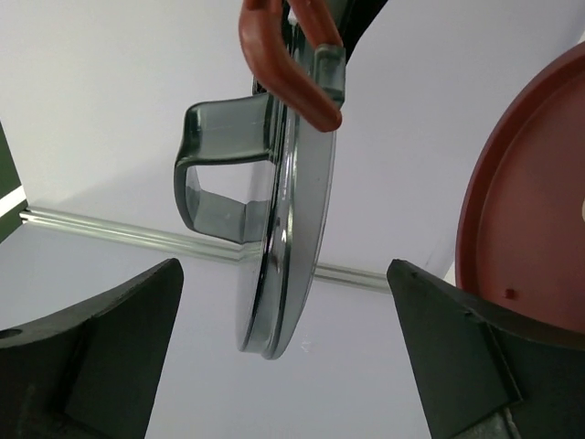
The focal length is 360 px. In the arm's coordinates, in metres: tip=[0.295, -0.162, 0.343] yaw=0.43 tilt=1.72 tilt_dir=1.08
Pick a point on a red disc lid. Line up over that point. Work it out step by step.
Red disc lid: pixel (521, 237)
Spot straight below the gripper: (539, 318)
Offset right in the image ~ 0.035 m (as if seen from straight overhead; perspective puts the point's pixel left of the landing spot)
Offset up in the image ~ 0.022 m
Image right, in the arm's axes = (cos(yaw), sin(yaw)) = (cos(0.43), sin(0.43)) = (0.909, 0.417)
Image up, in the arm's axes = (-sin(yaw), cos(yaw)) = (-0.417, 0.909)
Move = offset right * image right + offset up * image up = 0.035 * (0.909, 0.417) + 0.022 * (-0.417, 0.909) = (0.023, 0.035) m
Goal = tip + move = (0.295, -0.162) + (0.023, 0.035) = (0.318, -0.127) m
Distance to move = sqrt(0.023**2 + 0.035**2) = 0.042 m
Lined up to begin with (within 0.02 m)? 0.042 >= 0.02, so no
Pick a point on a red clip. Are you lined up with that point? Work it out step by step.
Red clip: pixel (269, 59)
Spot straight below the gripper: (539, 318)
Offset right in the image ~ 0.056 m (as if seen from straight overhead; perspective puts the point's pixel left of the landing spot)
Offset up in the image ~ -0.061 m (as if seen from straight overhead; perspective puts the point's pixel above the landing spot)
Image right, in the arm's axes = (cos(yaw), sin(yaw)) = (cos(0.43), sin(0.43)) = (0.909, 0.417)
Image up, in the arm's axes = (-sin(yaw), cos(yaw)) = (-0.417, 0.909)
Move = offset right * image right + offset up * image up = 0.056 * (0.909, 0.417) + (-0.061) * (-0.417, 0.909) = (0.076, -0.032) m
Goal = tip + move = (0.295, -0.162) + (0.076, -0.032) = (0.371, -0.194) m
Distance to move = sqrt(0.076**2 + (-0.032)**2) = 0.082 m
Lined up (within 0.02 m)? 0.082 >= 0.02, so no
